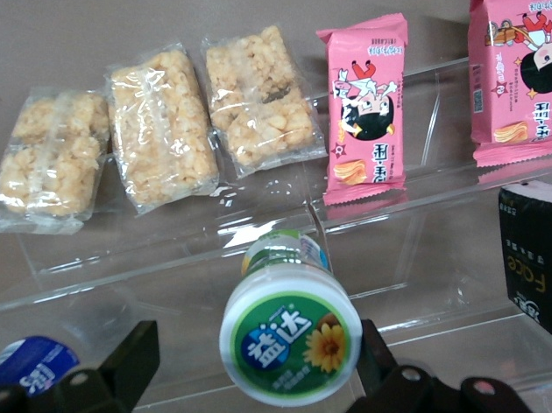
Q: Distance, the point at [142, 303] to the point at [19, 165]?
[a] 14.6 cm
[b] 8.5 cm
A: a
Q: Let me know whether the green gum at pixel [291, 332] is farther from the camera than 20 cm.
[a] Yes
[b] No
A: b
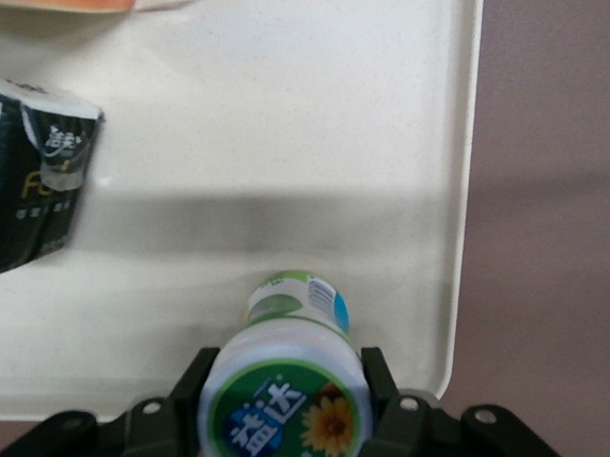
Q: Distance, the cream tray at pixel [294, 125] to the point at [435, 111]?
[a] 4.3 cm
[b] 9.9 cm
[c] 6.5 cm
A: c
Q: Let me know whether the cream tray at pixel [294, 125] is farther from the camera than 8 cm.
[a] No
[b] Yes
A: b
